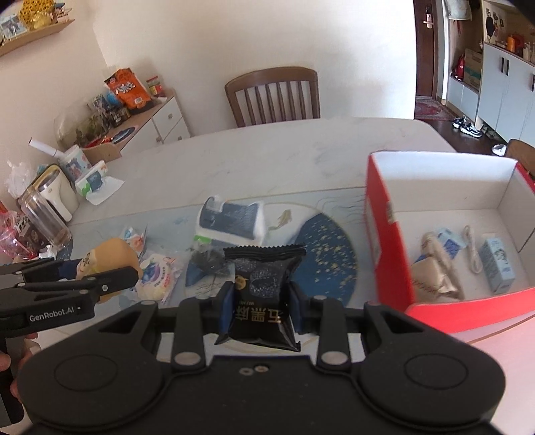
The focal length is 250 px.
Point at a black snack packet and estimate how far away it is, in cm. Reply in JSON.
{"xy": [260, 316], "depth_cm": 12.2}
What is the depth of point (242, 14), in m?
0.818
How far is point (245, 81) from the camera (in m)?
1.033
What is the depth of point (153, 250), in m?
0.405
